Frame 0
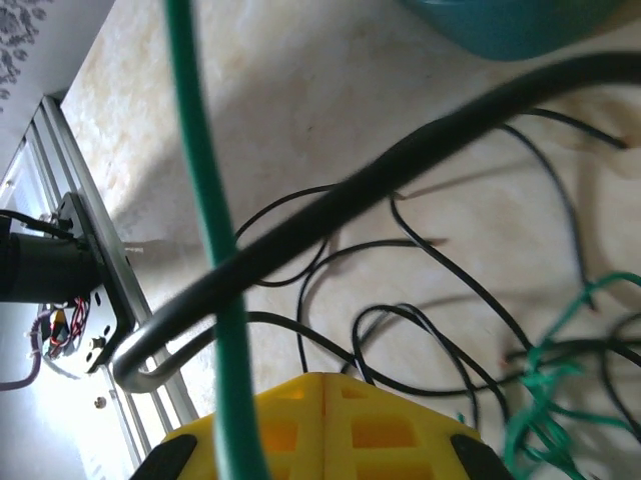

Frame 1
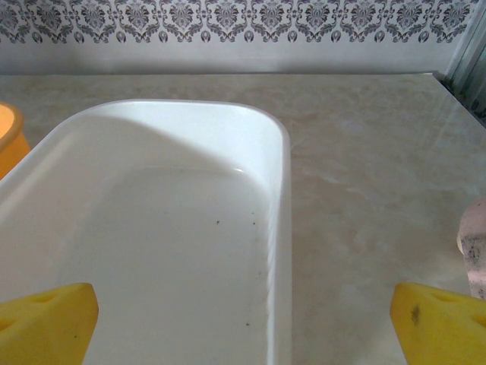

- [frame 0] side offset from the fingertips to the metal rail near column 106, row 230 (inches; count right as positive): -8.3
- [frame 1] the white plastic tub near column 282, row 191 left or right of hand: right
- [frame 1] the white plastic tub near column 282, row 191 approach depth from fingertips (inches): 2.9
